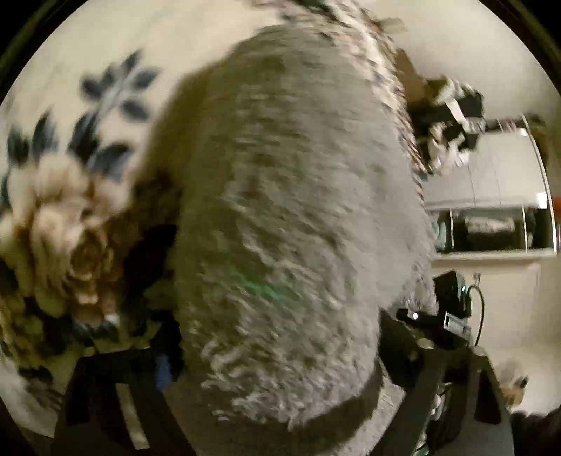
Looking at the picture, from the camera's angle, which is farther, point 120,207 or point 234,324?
point 120,207

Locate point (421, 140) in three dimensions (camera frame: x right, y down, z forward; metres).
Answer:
(1.096, -0.788, 1.326)

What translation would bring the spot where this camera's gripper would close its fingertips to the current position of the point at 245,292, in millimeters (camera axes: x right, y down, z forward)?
(-11, -19, -66)

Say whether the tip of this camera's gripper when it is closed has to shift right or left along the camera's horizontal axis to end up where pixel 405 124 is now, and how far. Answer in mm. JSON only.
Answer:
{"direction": "right", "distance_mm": 344}

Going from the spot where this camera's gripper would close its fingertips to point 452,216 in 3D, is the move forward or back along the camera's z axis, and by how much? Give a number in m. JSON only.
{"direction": "forward", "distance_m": 1.774}

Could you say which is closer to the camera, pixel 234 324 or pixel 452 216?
pixel 234 324

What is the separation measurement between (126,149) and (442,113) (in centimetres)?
189.3

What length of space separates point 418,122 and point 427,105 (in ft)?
0.785

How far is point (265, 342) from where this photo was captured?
6.2 cm

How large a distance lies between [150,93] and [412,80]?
1.896 metres

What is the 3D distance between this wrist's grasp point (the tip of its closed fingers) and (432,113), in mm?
1830

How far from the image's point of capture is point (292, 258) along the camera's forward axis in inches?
2.59

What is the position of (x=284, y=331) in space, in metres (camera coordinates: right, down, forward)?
(0.000, 0.028, 0.063)

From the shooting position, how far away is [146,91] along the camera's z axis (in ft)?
0.296

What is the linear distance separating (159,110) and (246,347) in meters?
0.137

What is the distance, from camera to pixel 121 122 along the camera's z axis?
0.086 m

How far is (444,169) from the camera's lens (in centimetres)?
141.3

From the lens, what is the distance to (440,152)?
127.3 cm

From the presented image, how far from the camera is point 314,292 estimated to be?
6.6cm

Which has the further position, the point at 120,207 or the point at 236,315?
the point at 120,207

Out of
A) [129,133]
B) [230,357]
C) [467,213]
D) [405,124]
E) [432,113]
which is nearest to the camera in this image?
[230,357]

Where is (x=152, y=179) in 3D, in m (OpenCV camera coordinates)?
(-0.078, -0.036, 0.109)

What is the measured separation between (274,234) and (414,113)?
1974 mm

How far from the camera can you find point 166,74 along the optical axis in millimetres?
95

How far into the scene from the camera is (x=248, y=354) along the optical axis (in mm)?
62

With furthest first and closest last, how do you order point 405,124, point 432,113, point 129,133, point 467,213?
1. point 467,213
2. point 432,113
3. point 405,124
4. point 129,133
